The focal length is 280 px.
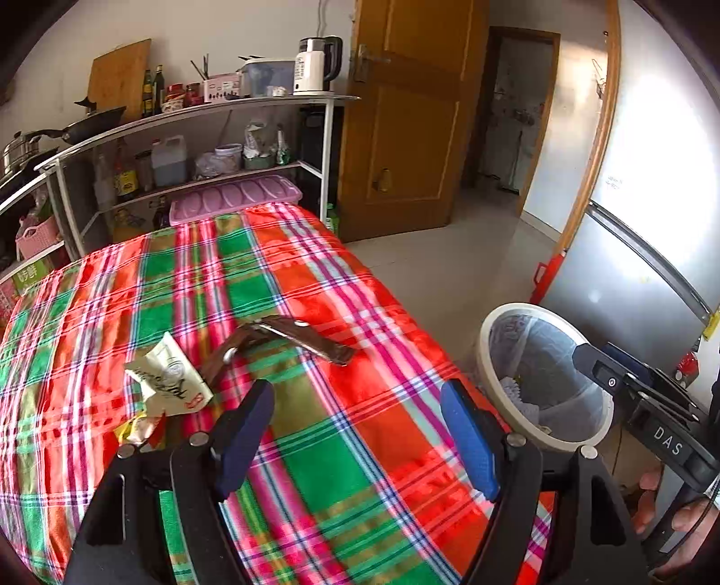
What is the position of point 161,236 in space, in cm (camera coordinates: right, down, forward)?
(-29.0, -10.9, 33.0)

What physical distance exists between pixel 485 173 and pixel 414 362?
10.594 ft

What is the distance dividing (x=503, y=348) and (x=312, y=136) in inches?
45.50

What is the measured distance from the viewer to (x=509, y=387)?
33.5 cm

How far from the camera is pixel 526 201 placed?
2.038 m

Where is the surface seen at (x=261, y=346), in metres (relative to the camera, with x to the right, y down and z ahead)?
(-0.078, 0.030, 0.217)

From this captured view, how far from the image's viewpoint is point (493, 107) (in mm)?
2158

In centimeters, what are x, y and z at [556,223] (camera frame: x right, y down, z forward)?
(173.5, -74.4, 185.5)

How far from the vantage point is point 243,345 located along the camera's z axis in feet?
0.679

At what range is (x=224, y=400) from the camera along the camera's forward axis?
0.588 feet

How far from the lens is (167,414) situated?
0.480ft

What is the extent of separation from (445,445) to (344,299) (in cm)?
16.3

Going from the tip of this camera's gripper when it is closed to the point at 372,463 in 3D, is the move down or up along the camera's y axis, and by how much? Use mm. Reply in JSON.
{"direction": "down", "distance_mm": 64}

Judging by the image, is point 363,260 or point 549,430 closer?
point 549,430

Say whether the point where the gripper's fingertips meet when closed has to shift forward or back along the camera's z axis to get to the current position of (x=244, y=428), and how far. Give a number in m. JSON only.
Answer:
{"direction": "back", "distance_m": 0.051}

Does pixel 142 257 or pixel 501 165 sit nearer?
pixel 142 257

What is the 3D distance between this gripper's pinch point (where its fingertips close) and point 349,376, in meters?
0.079

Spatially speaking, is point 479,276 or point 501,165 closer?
point 479,276

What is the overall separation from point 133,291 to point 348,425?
28.5cm

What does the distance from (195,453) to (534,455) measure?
0.324ft

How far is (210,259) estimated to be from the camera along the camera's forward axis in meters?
0.306

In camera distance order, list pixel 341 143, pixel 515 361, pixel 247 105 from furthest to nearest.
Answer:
pixel 341 143 > pixel 247 105 > pixel 515 361

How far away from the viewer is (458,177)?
1.432m

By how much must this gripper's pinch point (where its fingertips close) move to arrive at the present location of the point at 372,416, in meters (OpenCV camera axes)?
(0.012, 0.040, 0.055)

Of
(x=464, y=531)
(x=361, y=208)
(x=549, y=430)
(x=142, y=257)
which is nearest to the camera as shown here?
(x=464, y=531)

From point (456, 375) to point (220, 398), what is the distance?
0.190 m

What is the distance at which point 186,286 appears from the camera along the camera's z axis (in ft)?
0.871
